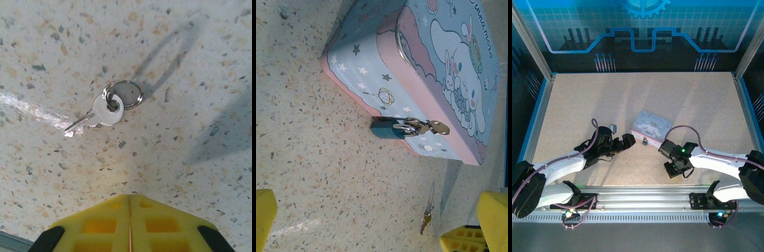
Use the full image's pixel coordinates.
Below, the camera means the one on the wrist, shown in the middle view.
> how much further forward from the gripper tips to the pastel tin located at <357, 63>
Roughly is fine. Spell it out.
seven centimetres
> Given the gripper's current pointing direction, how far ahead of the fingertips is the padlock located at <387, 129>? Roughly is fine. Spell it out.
nine centimetres
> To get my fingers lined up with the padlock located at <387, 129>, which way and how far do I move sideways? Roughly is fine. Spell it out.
right by one centimetre
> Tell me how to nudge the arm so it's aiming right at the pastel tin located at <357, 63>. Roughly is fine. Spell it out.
left by one centimetre and up by five centimetres
